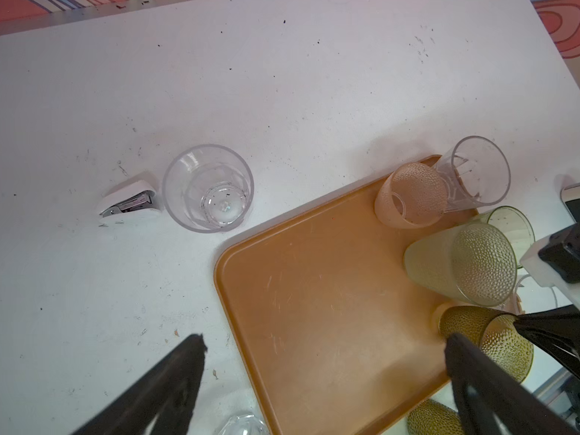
| the orange-brown rectangular tray at <328, 313> separation from fingertips | 24.2 cm |
